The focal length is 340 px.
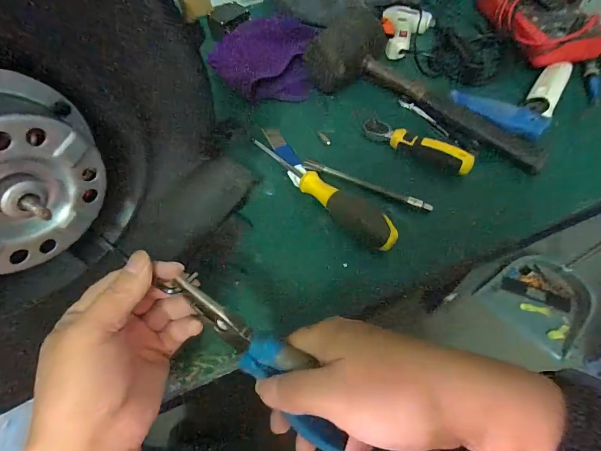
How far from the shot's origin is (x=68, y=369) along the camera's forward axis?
0.568ft

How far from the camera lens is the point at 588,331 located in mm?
1005

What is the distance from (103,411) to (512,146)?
417 millimetres

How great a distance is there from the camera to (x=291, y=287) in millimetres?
313

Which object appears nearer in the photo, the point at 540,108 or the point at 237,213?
the point at 237,213

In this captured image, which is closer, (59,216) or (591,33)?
(59,216)

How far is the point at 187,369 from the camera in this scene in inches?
10.83

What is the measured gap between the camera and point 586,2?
1.104 m

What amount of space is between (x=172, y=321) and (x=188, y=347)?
5.4 cm

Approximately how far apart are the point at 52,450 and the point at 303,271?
0.211 m

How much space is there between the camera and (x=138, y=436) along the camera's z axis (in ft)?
0.641

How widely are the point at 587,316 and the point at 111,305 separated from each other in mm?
1283

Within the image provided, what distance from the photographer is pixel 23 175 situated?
17.9 cm

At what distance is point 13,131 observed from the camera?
15.8 centimetres

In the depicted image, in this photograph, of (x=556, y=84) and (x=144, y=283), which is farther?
(x=556, y=84)

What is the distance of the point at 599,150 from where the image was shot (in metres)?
1.044

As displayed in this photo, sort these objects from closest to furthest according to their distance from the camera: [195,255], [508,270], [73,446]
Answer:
[73,446], [195,255], [508,270]

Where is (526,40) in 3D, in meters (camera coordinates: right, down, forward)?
(0.280, -0.229, 0.427)

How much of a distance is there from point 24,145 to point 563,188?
1412 mm

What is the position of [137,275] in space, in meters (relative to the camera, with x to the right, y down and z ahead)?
(-0.100, 0.031, 0.202)

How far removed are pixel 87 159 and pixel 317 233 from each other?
20.3cm

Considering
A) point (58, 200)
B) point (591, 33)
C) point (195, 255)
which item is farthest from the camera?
point (591, 33)

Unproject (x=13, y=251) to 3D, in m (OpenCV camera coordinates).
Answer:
(-0.161, 0.015, 0.185)
